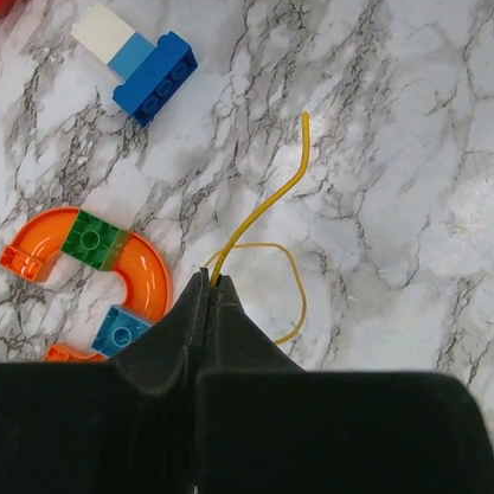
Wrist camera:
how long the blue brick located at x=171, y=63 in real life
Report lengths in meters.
0.063 m
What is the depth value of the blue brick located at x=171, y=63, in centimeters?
32.1 cm
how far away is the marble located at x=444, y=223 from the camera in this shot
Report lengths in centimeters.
32.6 cm
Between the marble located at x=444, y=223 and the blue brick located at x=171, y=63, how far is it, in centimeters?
22.2 cm
